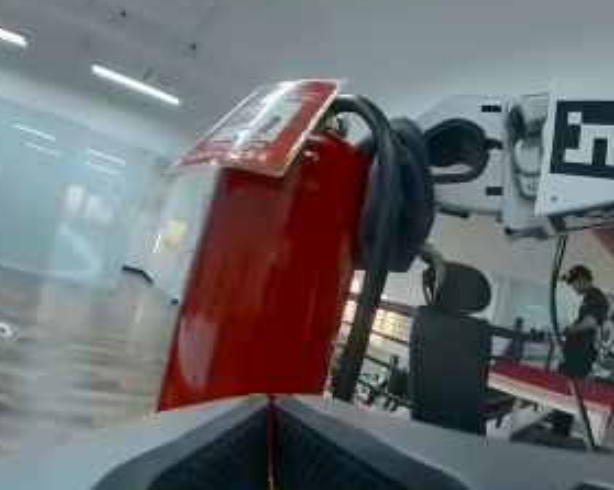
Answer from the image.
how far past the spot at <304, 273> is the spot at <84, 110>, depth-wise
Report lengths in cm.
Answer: 407.7cm
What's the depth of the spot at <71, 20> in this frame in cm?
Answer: 342.2cm
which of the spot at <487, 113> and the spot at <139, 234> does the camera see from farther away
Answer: The spot at <139, 234>
